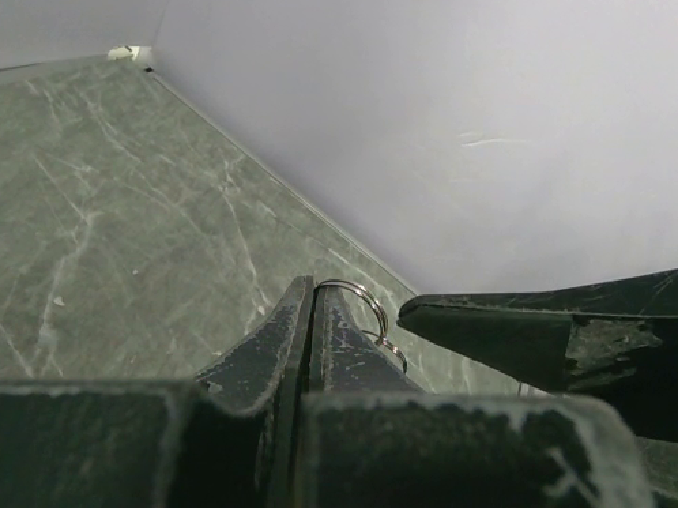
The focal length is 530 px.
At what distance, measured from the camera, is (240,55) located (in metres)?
0.72

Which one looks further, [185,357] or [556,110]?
[556,110]

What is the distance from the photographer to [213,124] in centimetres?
73.3

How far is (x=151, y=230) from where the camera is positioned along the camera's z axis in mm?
559

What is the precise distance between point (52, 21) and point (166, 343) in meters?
0.42

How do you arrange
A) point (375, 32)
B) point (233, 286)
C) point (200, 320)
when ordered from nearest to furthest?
point (200, 320)
point (233, 286)
point (375, 32)

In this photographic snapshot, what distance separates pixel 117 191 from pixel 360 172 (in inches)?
12.48

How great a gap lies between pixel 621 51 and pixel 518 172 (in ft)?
0.56

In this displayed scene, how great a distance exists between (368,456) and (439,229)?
2.313ft

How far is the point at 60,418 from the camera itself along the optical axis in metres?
0.04

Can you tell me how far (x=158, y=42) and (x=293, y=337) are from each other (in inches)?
31.11

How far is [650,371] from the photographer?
0.531ft

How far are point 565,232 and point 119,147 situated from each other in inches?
21.46

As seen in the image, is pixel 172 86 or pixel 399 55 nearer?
pixel 399 55

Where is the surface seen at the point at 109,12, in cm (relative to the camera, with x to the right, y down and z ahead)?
(-29.6, -31.1, 66.9)

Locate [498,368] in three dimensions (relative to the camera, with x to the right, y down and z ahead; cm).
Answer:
(5.3, 3.8, 17.9)

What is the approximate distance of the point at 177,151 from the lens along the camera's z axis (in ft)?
2.16

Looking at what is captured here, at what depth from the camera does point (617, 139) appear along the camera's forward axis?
0.58 metres

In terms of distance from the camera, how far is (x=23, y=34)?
23.22 inches

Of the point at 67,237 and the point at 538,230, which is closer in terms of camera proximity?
the point at 67,237

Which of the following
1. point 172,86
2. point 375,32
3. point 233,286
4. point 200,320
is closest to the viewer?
point 200,320

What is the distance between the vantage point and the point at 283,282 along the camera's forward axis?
0.61 meters

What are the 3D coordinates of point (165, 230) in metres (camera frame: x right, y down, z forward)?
(-0.185, -0.025, 0.569)
